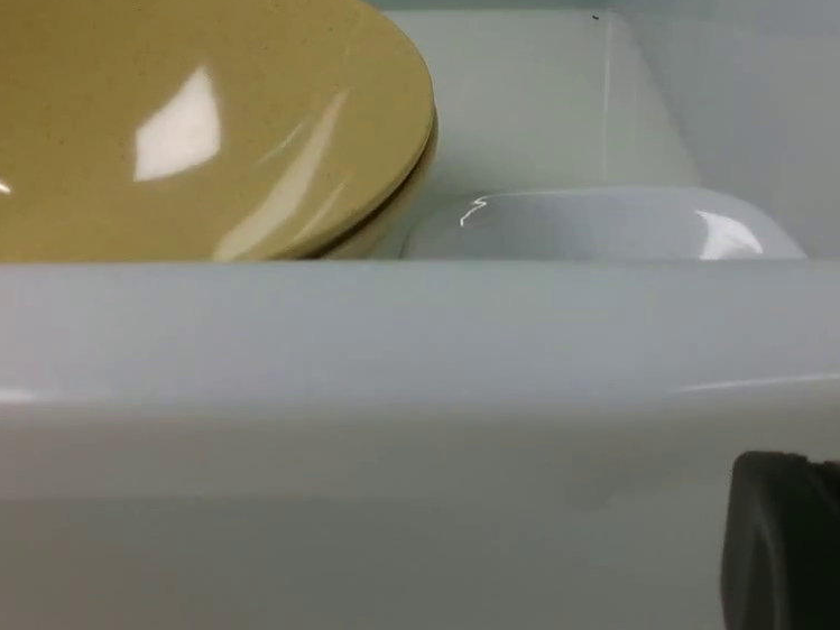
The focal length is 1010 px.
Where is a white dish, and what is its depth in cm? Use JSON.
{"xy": [609, 223], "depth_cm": 32.7}
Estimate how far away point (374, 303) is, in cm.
13.5
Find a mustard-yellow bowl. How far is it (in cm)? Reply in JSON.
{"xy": [46, 100], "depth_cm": 37.0}
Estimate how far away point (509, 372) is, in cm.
12.8
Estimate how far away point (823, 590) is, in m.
0.086
